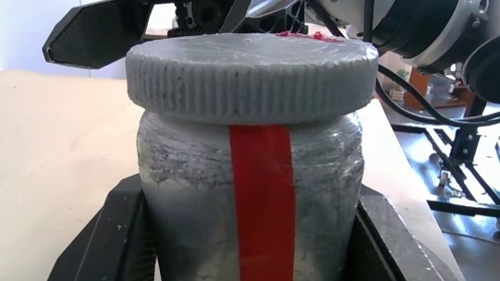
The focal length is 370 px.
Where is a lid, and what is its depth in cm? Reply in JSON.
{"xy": [251, 76], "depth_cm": 5.6}
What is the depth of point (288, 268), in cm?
6.6
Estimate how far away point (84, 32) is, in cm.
15.2
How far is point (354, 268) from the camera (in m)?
0.071
